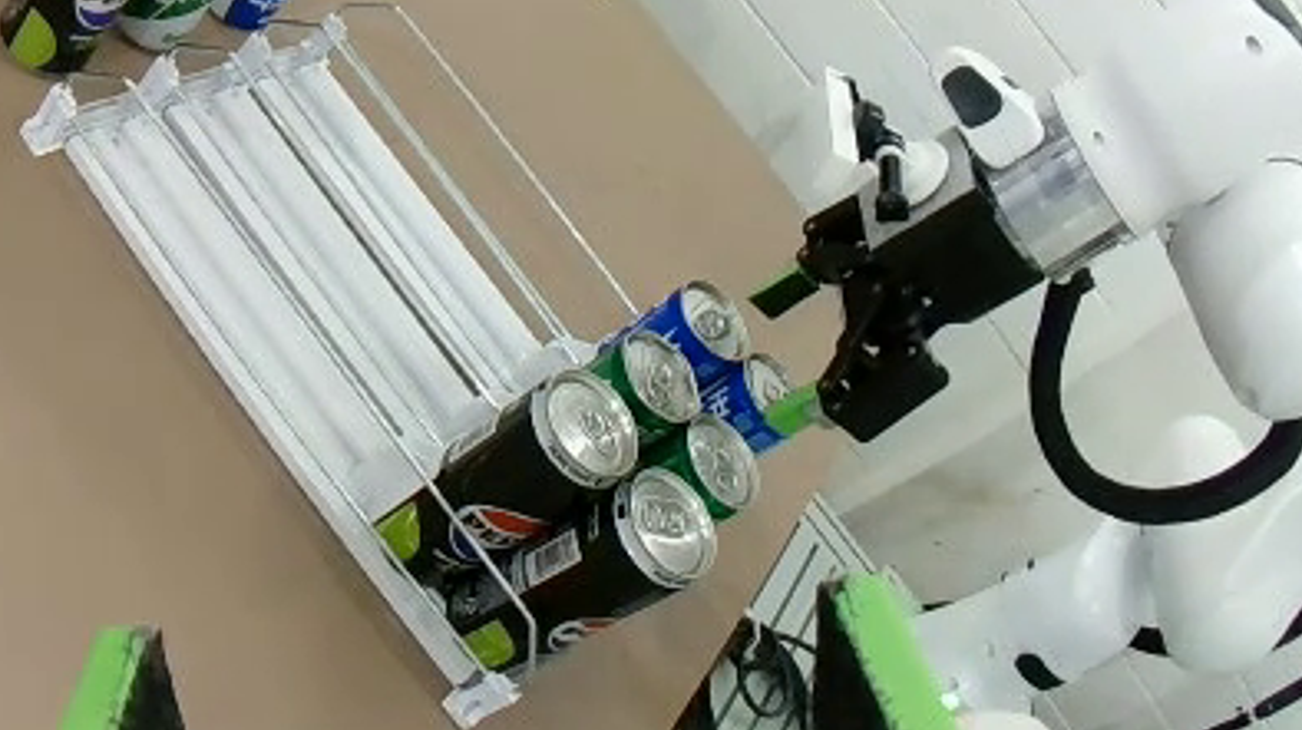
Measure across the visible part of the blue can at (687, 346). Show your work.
Real span: about 4.8 cm
Endpoints: (658, 306), (711, 378)
Span in the image = sqrt((711 - 658)^2 + (378 - 306)^2) = 89 px
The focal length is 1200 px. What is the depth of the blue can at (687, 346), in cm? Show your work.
Depth = focal length * real span / span in the image = 1200 * 4.8 / 89 = 64.7 cm
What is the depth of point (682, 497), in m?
0.528
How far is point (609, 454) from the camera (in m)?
0.516
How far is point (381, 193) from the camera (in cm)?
73.7
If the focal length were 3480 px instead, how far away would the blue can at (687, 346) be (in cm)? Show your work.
Depth = focal length * real span / span in the image = 3480 * 4.8 / 89 = 187.7 cm
